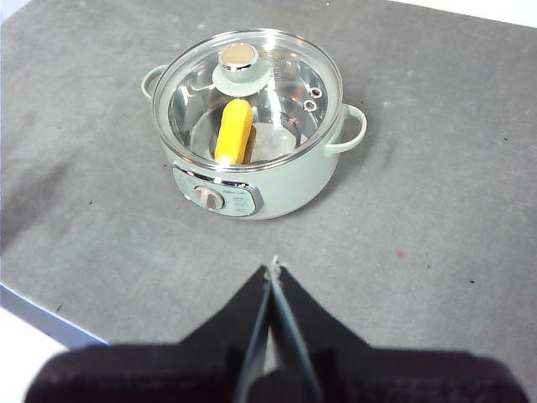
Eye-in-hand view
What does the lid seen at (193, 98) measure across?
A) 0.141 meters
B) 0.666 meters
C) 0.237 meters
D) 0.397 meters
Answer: C)
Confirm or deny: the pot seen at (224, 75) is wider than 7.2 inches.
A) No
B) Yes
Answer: B)
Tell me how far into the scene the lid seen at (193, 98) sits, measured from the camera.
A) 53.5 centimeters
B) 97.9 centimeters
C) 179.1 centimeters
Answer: A)
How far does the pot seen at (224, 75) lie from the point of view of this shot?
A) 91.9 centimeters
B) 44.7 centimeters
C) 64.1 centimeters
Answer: B)
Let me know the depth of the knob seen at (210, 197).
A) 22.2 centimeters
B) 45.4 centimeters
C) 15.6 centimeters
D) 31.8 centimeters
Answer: B)
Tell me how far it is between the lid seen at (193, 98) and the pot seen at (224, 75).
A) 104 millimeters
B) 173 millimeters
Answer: A)
